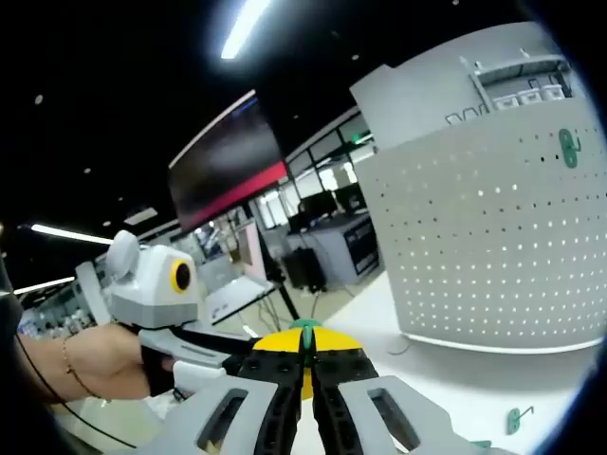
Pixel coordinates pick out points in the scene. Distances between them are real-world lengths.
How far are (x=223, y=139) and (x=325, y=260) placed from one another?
7.221 ft

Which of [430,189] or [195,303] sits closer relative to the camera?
[195,303]

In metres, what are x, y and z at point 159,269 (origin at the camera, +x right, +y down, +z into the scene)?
(-0.106, 0.025, 0.115)

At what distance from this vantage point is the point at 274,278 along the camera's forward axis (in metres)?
0.84

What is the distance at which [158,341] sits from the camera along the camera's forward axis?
9.1 cm

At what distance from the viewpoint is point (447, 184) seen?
0.21 m

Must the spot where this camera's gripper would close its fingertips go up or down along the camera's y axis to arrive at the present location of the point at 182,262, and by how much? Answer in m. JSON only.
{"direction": "up", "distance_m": 0.033}

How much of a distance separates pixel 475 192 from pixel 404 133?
261.7cm

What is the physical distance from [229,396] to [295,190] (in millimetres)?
5479

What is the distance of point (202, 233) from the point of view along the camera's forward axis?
15.853 ft

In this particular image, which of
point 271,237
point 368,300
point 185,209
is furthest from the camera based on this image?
point 271,237

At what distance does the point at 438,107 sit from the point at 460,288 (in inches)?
105.18

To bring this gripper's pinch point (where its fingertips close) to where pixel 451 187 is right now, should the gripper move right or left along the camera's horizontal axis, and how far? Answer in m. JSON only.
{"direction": "right", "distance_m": 0.177}

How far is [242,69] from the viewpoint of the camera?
61.73 inches

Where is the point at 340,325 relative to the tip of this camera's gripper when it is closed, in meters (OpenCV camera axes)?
(0.080, 0.197, 0.384)

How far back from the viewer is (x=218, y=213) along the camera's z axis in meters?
0.69

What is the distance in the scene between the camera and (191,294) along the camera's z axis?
0.490 ft

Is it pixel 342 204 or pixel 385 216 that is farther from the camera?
pixel 342 204

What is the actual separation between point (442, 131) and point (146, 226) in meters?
6.83

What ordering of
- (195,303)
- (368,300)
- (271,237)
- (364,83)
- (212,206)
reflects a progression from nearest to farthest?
(195,303)
(368,300)
(212,206)
(364,83)
(271,237)

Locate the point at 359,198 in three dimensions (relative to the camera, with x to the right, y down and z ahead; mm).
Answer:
(961, -657, 3539)

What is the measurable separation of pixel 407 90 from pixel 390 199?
8.976 ft

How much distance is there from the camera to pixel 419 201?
0.25 metres

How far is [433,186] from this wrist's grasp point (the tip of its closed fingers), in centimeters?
22.4

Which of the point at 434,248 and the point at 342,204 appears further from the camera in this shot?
the point at 342,204

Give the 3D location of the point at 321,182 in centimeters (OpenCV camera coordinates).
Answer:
(34.9, -122.1, 459.5)

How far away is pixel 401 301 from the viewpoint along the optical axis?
0.35 metres
